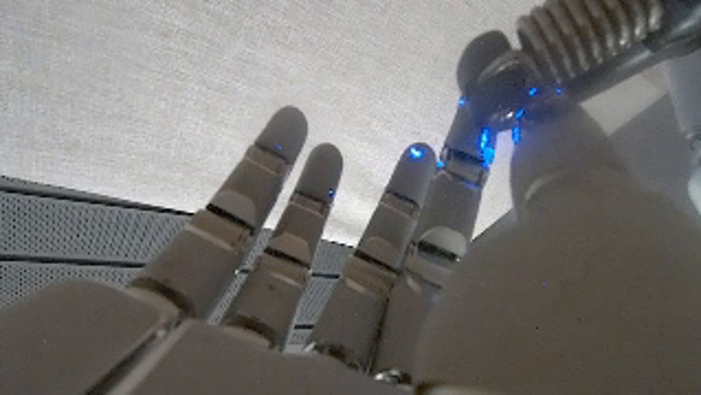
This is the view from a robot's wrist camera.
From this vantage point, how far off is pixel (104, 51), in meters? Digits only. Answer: 0.49
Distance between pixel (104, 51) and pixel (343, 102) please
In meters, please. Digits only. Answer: 0.26
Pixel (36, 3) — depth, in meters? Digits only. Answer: 0.44
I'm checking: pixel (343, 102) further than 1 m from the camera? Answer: no
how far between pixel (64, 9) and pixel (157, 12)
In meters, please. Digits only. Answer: 0.08
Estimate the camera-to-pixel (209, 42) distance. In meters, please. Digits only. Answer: 0.51
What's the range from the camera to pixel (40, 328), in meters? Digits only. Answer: 0.06
